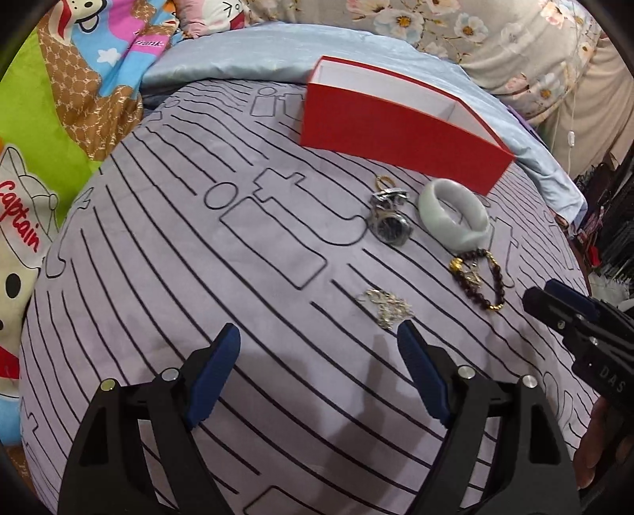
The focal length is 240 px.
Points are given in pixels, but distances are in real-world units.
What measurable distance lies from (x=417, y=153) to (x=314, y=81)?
0.439 ft

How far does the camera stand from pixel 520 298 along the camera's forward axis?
16.6 centimetres

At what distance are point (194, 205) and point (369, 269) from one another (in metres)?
0.131

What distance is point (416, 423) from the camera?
0.106 m

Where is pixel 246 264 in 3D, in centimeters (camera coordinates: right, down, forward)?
(-4.2, 0.4, 14.2)

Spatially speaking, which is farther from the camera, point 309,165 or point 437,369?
point 309,165

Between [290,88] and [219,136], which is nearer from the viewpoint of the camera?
[219,136]

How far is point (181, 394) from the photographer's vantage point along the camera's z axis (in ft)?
0.205

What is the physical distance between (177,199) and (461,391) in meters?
0.202

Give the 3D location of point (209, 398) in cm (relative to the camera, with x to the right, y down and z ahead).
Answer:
(-3.9, 5.1, 7.1)

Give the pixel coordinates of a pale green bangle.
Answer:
(454, 216)

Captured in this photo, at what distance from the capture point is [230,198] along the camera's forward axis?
0.547 feet

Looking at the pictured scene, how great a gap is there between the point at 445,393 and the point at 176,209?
0.617 feet

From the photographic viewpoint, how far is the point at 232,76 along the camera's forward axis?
0.302m

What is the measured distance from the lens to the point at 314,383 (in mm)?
114

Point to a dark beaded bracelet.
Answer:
(481, 281)

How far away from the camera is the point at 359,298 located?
5.66 inches

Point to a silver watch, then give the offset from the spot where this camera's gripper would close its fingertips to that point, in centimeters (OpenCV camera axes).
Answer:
[390, 221], offset (5.2, -6.0, 3.4)

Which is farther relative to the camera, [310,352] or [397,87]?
[397,87]

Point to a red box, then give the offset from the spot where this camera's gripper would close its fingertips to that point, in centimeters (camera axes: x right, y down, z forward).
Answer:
(400, 131), offset (7.7, -15.0, 6.1)

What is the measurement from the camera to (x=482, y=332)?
14.3cm
